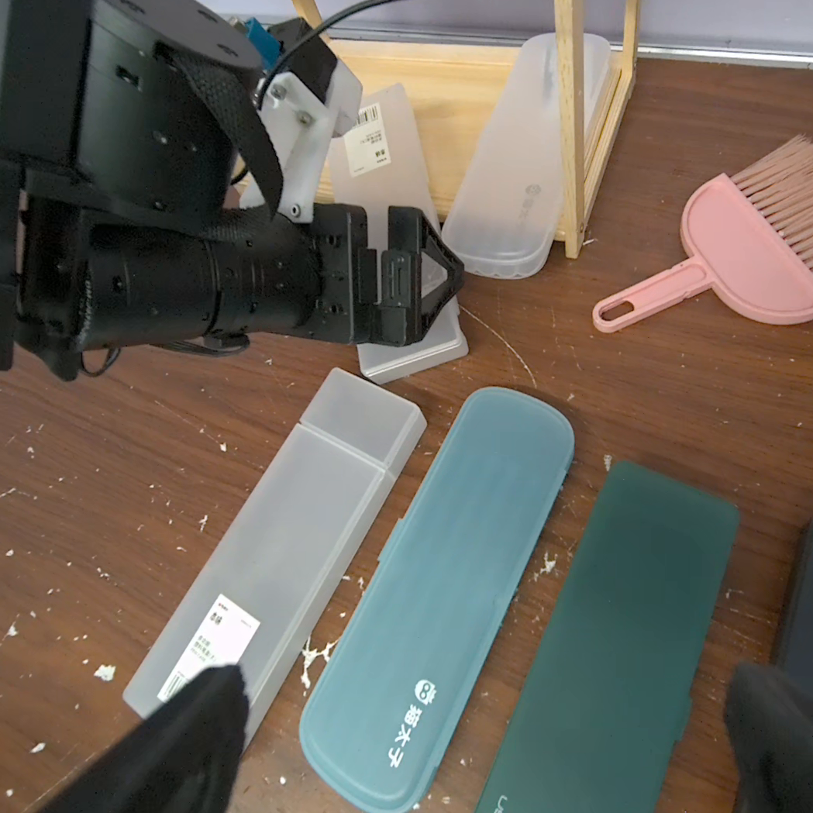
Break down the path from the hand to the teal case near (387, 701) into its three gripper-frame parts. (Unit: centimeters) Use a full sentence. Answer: The move that takes the tool tip to the teal case near (387, 701), in its own frame, is 4.2 cm to the left, 16.3 cm down and 11.5 cm forward.
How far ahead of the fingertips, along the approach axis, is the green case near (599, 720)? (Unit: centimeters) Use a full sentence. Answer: In the pointing direction, the distance still to close between the jaws and the green case near (599, 720) is 9.6 cm.
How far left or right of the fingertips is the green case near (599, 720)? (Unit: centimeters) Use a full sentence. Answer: Laterally, the green case near (599, 720) lies away from the gripper tips by 6.2 cm to the right.
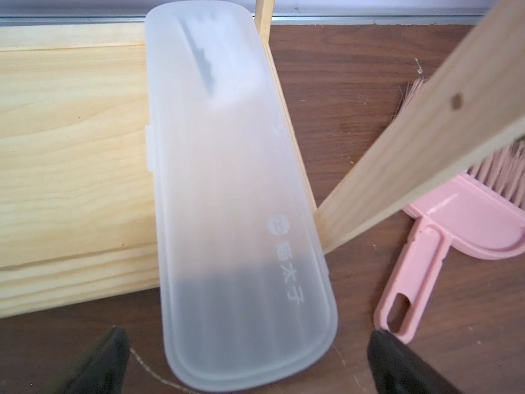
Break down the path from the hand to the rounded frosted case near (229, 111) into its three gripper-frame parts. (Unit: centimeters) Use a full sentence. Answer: The move that takes the tool tip to the rounded frosted case, in its own frame, is 1.2 cm to the left, 6.5 cm up and 8.1 cm forward.
